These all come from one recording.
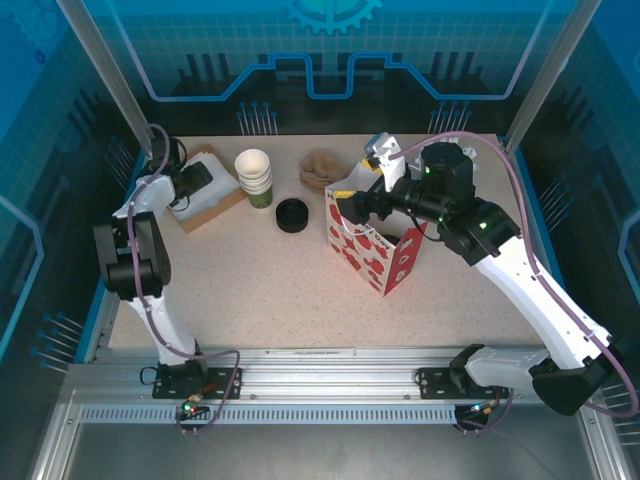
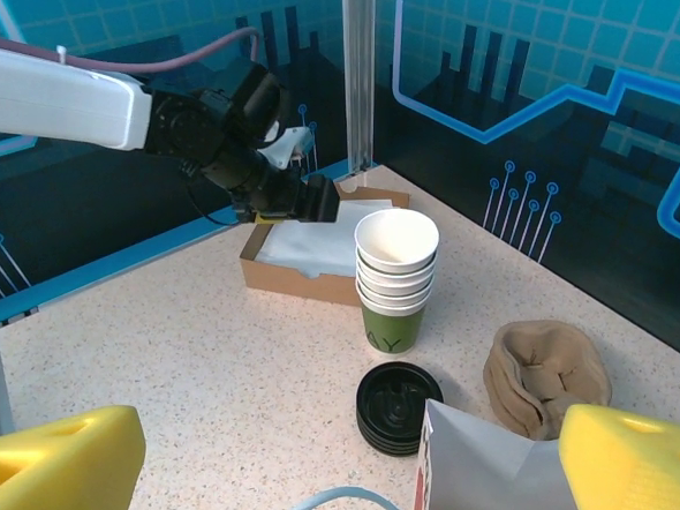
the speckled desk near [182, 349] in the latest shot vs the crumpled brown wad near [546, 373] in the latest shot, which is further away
The speckled desk
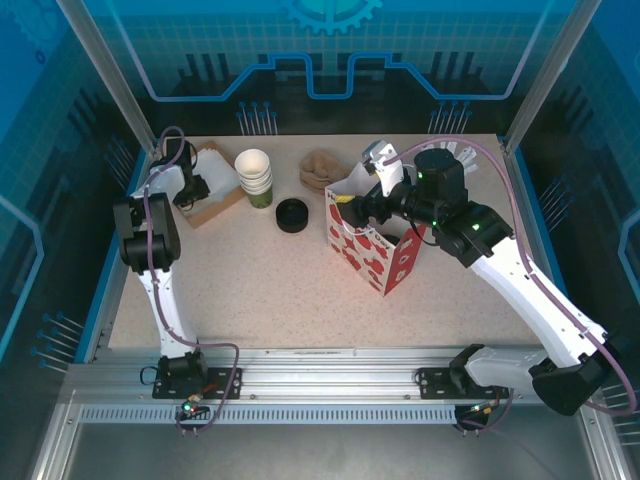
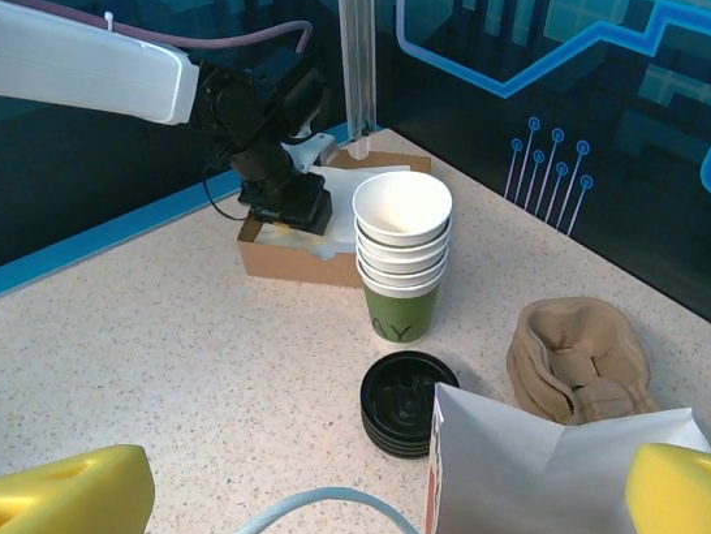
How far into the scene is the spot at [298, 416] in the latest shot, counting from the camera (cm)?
50.1 cm
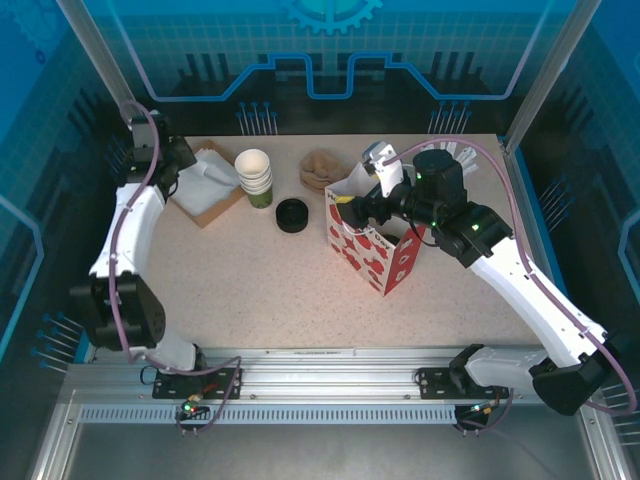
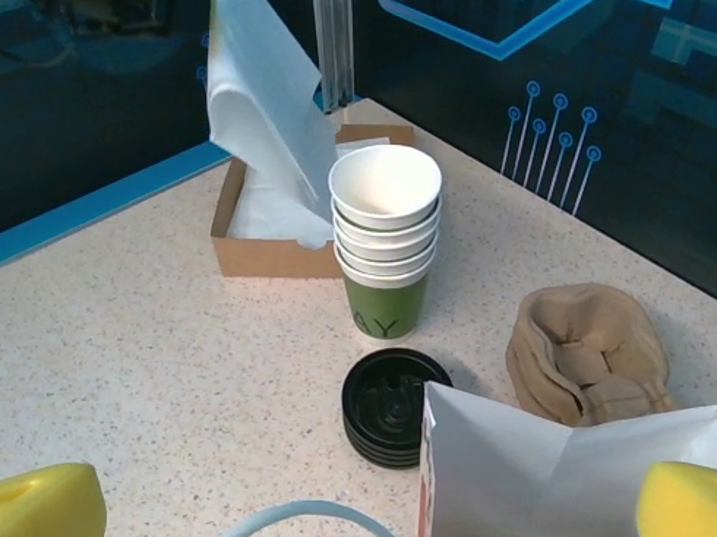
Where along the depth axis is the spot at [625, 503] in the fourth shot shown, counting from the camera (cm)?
25.2 cm
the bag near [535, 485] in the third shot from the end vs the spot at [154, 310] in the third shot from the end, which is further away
The spot at [154, 310] in the third shot from the end
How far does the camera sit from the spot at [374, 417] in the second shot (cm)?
46.7 cm
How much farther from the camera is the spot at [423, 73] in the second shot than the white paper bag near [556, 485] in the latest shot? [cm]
49.0 cm
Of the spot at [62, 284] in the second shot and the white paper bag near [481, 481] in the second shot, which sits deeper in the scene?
The spot at [62, 284] in the second shot
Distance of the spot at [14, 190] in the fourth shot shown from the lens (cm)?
65.7 cm
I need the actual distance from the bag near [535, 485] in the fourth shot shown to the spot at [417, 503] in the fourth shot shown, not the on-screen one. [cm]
21.5 cm
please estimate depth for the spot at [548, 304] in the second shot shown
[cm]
62.6 cm
